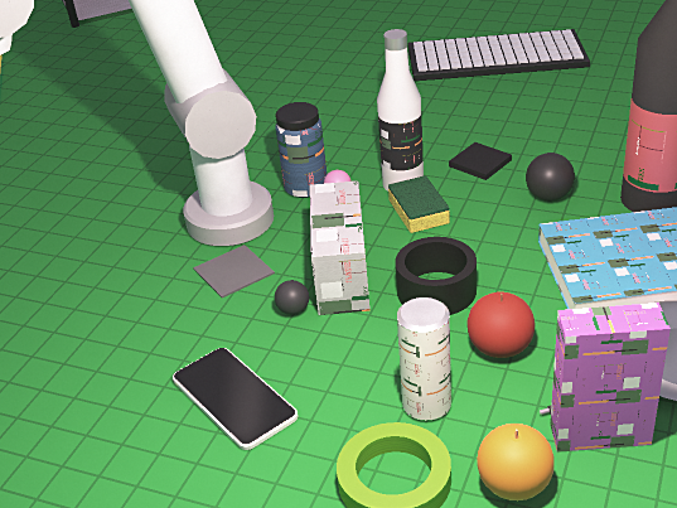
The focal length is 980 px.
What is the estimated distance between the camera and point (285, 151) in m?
1.367

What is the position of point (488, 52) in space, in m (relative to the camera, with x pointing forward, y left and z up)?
(1.702, -0.261, 0.351)

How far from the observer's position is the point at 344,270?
1.157 m

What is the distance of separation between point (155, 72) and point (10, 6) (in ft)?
2.491

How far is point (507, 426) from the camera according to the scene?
0.939 metres

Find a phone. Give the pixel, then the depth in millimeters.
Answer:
[235, 398], 1083 millimeters

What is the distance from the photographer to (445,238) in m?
1.221

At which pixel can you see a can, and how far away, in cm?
(425, 358), 98.3 cm

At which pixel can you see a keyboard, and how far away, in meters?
[497,54], 1.691 meters

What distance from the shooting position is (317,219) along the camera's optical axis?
3.948 ft

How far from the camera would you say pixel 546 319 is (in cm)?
115.5

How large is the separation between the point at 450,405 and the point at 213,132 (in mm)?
459

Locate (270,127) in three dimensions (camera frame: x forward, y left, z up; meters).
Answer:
(1.585, 0.109, 0.203)

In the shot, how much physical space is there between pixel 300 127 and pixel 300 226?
0.134 metres

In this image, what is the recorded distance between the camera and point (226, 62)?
1.794 m

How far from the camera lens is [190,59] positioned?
1.187 metres

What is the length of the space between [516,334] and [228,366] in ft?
1.081
